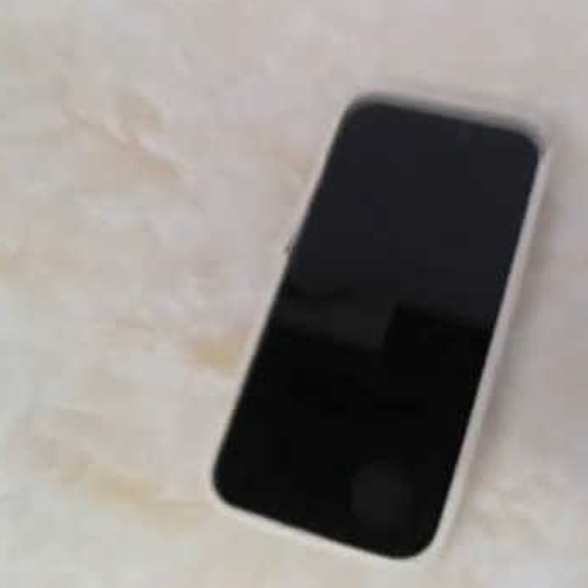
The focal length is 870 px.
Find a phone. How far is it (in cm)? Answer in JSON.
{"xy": [347, 446], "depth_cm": 24.7}
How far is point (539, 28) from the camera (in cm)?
31.9
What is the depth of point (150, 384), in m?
0.272
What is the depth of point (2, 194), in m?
0.311
